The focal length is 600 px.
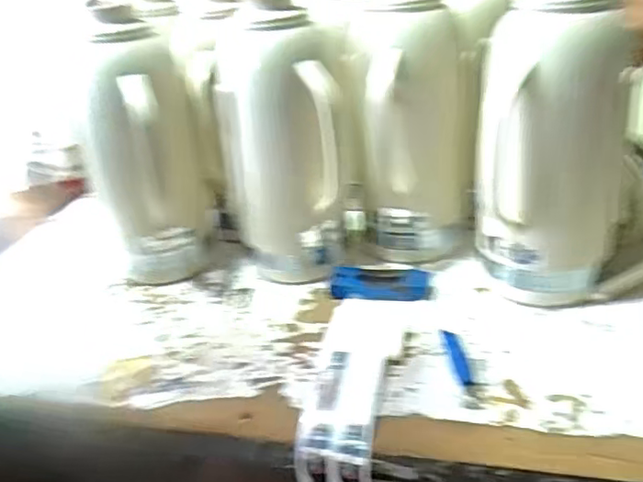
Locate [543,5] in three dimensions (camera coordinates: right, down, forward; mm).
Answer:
(231, -245, 636)

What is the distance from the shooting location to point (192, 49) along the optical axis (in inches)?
33.52

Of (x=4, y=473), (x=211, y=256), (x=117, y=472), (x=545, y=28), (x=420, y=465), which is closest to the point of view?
(x=420, y=465)

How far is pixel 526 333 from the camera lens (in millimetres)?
696

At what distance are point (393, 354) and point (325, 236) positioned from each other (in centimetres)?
22.9

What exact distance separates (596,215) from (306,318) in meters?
0.368

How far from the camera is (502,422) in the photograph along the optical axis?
57.9 cm

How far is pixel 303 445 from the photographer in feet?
1.921

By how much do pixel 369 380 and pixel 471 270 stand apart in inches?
10.12

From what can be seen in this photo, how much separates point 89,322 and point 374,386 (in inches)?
22.91

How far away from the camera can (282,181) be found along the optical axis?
800 mm

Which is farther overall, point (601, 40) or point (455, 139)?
point (455, 139)

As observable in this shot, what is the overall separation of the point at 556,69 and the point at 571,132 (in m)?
0.070

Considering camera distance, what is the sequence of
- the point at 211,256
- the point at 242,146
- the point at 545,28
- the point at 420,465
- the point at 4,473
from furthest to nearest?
the point at 4,473 → the point at 211,256 → the point at 242,146 → the point at 545,28 → the point at 420,465

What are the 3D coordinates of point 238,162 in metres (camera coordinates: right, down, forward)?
(-0.110, -0.104, 0.795)

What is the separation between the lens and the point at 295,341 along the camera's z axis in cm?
72.6

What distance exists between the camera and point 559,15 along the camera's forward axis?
62.4 centimetres

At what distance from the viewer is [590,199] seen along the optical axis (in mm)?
687

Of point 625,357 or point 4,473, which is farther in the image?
point 4,473

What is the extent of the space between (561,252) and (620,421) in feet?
0.700

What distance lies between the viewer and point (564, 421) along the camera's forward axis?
567 millimetres

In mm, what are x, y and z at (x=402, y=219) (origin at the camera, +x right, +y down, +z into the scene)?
(112, -29, 829)

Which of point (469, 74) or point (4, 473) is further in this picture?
point (4, 473)
